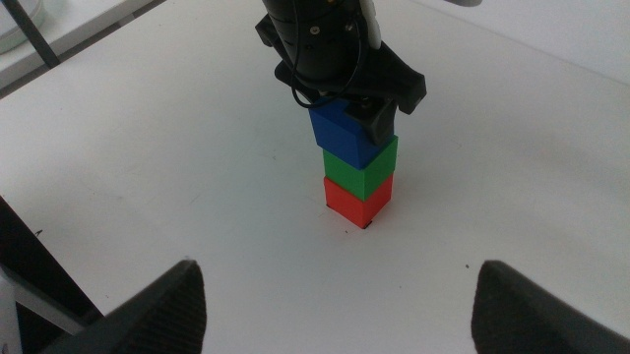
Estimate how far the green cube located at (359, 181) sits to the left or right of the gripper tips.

right: 1.3 inches

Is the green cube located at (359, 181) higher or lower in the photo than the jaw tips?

higher

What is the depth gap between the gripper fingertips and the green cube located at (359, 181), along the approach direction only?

about 10.7 inches

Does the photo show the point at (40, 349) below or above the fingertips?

below

